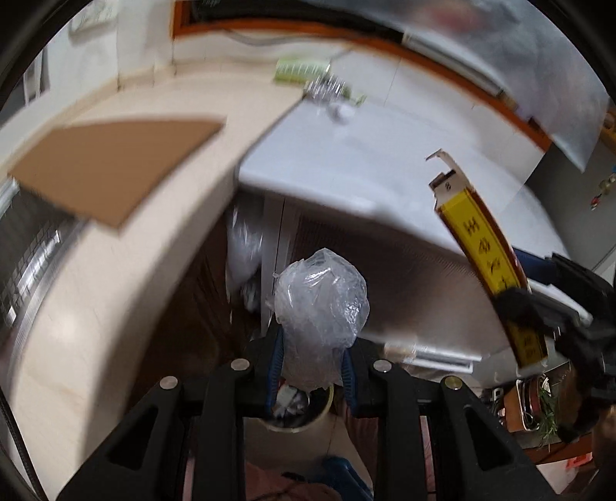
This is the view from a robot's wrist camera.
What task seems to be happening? Crumpled plastic seems to be getting thrown into a bin on the floor.
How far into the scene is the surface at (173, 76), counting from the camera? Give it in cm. 39.1
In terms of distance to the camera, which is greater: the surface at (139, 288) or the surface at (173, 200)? surface at (173, 200)
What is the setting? It looks like a kitchen with pale countertops and white tiled walls.
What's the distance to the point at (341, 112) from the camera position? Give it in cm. 31.7
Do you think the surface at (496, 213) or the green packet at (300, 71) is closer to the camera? surface at (496, 213)
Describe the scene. A gripper holds a crumpled clear plastic bag above a round bin on the floor, beside pale countertops. A brown board lies on the left counter, and a green packet and some crumpled clear and silvery wrapping sit farther back. On the right, a second dark gripper holds an open yellow box.
